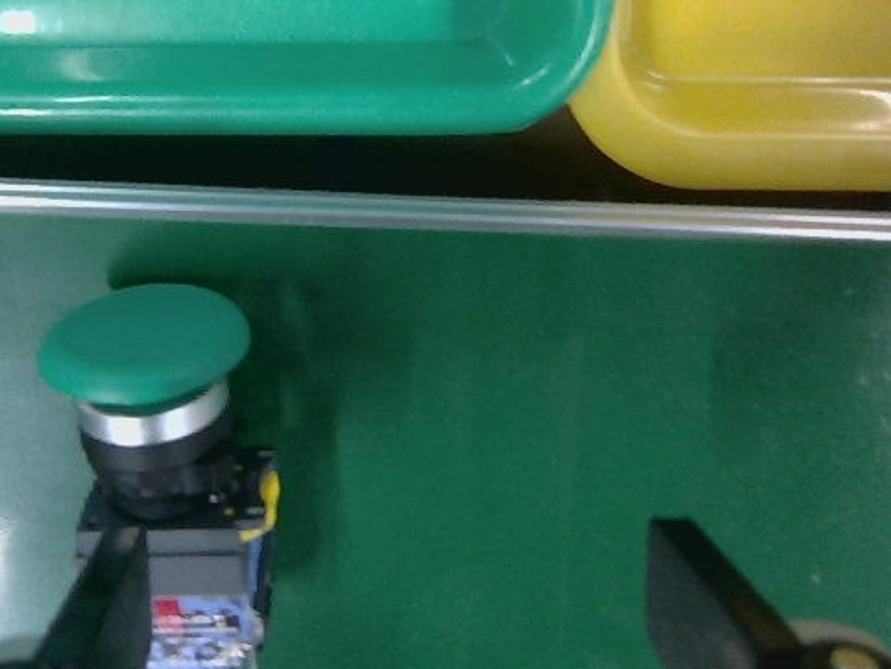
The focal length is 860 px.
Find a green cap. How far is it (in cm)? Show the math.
Location: (143, 346)
Edges: (40, 362), (248, 329)
Apparent span = sqrt((248 - 40)**2 + (362 - 329)**2) = 211 px
Real span ~ 4.0 cm
Depth = focal length * real span / apparent span = 860 * 4.0 / 211 = 16.3 cm
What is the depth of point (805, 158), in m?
0.20
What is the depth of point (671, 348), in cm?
17.5
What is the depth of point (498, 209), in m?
0.17
